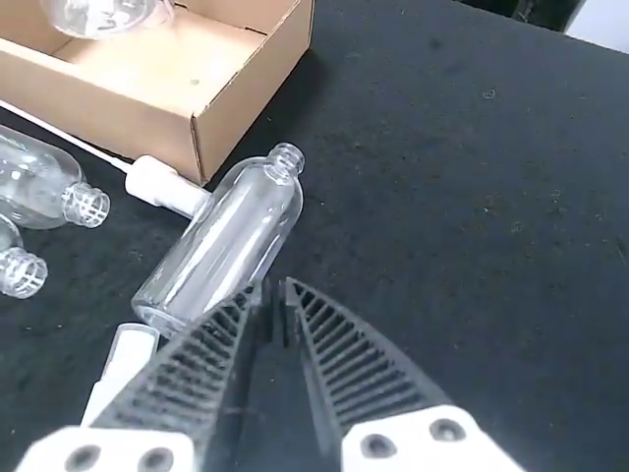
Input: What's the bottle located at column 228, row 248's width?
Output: ~1.6 in
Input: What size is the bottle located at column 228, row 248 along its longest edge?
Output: ~4.2 in
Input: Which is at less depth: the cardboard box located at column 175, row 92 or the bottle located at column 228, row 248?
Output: the bottle
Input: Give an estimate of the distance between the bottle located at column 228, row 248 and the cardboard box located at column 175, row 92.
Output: ~5.3 in
